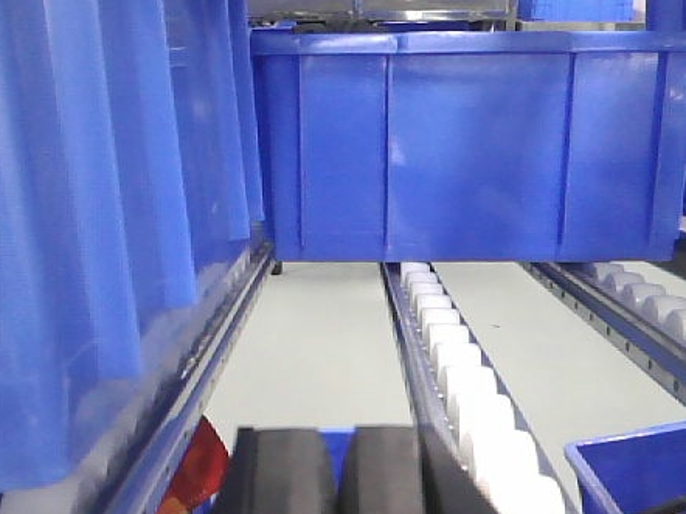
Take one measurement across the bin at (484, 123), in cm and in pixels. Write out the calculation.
Physical size ≈ 17.1 cm
Opposite edges: (484, 259), (485, 32)
Size in the image = √((485 − 484)² + (259 − 32)²) = 227 px
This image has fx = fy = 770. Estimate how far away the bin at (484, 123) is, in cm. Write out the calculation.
Distance from the camera = focal length × physical size / size in the image = 770 × 17.1 / 227 = 58.0 cm
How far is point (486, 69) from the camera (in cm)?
56.4
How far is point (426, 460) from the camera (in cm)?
9.9
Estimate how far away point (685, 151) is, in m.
0.575
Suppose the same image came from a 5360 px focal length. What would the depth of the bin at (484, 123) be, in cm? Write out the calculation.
Distance from the camera = focal length × physical size / size in the image = 5360 × 17.1 / 227 = 403.8 cm
